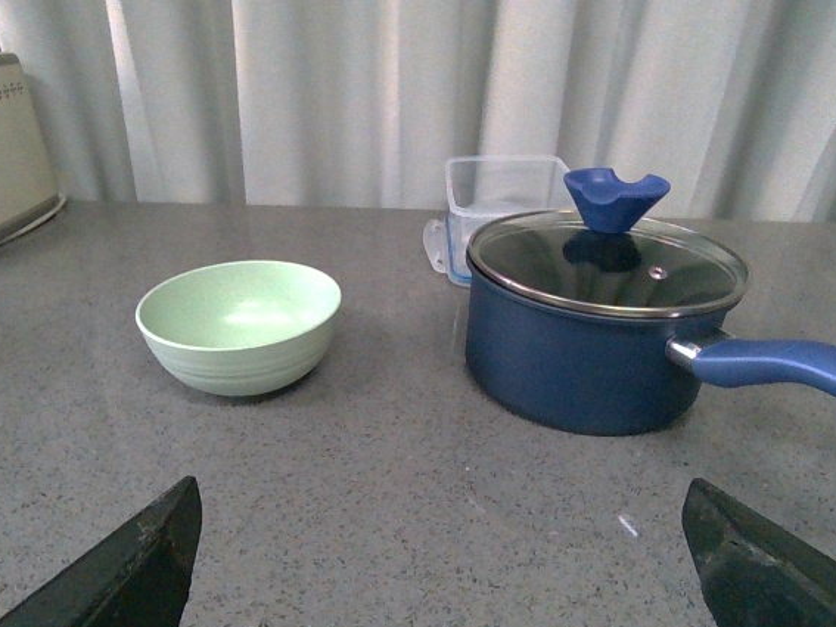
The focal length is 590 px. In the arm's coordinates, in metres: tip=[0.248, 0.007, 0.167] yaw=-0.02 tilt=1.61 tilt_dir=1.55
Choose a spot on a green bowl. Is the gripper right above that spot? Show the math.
Green bowl: pixel (239, 328)
Where the gripper would land: below the picture
Gap right in the picture ≈ -0.122 m
Gap up in the picture ≈ 0.334 m
Picture right, in the arm's axes = (cos(yaw), sin(yaw)) = (cos(-0.02), sin(-0.02)) = (1.000, -0.020)
Picture up, in the arm's axes = (-sin(yaw), cos(yaw)) = (0.020, 1.000)
Move = gap right × picture right + gap up × picture up = -0.122 × (1.000, -0.020) + 0.334 × (0.020, 1.000) = (-0.115, 0.336) m
Goal = tip + move = (0.248, 0.007) + (-0.115, 0.336) = (0.133, 0.343) m
Length of the move = √((-0.115)² + 0.336²) = 0.355 m
Lined up (within 0.02 m)? 0.355 ≥ 0.02, so no
